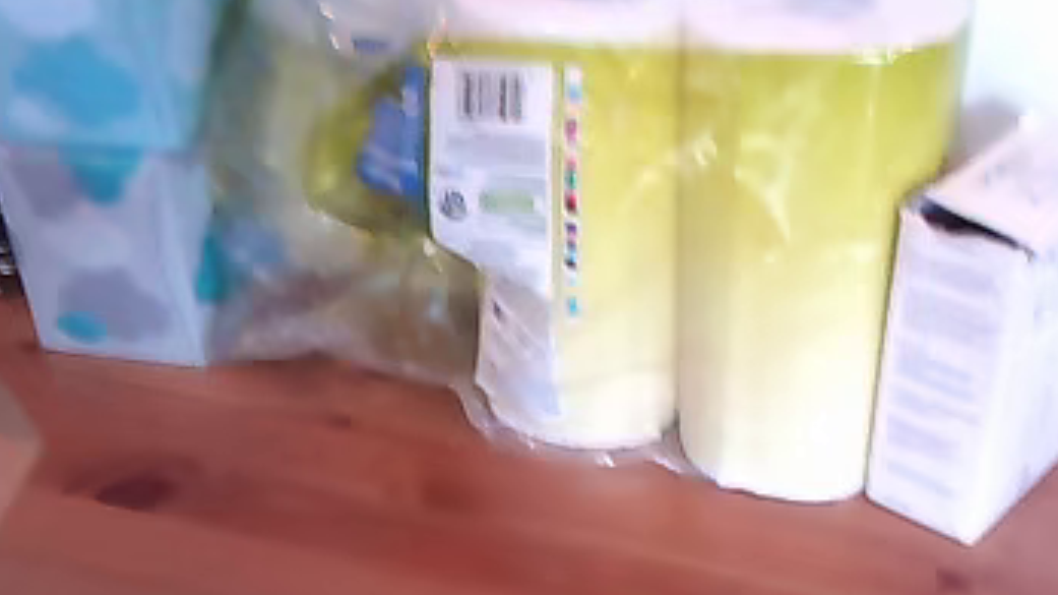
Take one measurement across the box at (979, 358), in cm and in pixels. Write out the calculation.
True size ≈ 18.2 cm
Opposite edges: (947, 535), (1022, 124)
Apparent size = √((1022 − 947)² + (535 − 124)²) = 418 px
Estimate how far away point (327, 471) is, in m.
0.672
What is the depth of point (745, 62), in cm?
54.3
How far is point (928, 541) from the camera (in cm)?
61.4
